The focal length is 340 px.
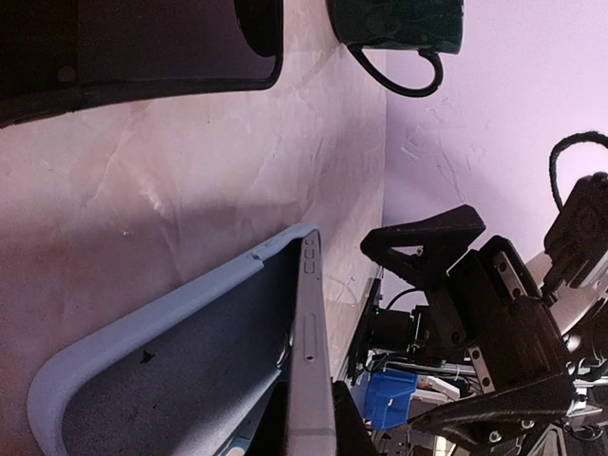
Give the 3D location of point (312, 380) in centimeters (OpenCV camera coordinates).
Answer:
(0.2, 3.4, 7.0)

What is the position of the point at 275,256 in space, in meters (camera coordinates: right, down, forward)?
(-0.012, 0.011, 0.130)

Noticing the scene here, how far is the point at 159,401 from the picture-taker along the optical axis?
0.079 metres

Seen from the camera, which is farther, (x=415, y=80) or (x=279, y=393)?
(x=415, y=80)

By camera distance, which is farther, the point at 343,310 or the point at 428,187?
the point at 428,187

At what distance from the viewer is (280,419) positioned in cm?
7.2

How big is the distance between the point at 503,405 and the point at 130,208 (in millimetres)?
159

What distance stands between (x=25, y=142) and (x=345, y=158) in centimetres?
24.0

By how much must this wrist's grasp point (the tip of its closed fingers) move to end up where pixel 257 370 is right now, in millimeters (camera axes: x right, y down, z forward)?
(-21, 9, 37)

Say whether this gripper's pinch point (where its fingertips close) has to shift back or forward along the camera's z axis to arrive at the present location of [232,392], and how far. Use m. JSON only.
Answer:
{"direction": "forward", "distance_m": 0.020}

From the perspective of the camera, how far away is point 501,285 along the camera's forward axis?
0.180m

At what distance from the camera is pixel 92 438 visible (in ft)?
0.186

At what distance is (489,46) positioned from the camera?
0.463 m

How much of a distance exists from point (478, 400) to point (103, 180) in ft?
0.510

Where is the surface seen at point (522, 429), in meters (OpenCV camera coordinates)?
(0.108, 0.100, 0.121)

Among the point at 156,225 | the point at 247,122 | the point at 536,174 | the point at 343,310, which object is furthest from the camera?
the point at 536,174

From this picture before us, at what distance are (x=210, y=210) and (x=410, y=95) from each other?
0.183 metres

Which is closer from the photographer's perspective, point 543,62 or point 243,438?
point 243,438

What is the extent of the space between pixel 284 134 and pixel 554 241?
0.142 meters

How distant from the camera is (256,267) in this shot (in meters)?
0.118

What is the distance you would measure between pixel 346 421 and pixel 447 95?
58.5cm

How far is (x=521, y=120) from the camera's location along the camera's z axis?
0.490m

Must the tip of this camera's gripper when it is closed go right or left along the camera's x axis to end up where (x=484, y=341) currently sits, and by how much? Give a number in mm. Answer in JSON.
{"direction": "right", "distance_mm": 105}

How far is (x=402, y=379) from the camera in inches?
28.76

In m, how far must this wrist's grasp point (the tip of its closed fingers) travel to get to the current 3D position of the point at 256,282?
0.045

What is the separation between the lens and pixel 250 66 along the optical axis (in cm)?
9.2

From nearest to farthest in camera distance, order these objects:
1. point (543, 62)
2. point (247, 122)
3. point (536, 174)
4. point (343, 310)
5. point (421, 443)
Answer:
point (247, 122), point (343, 310), point (543, 62), point (536, 174), point (421, 443)
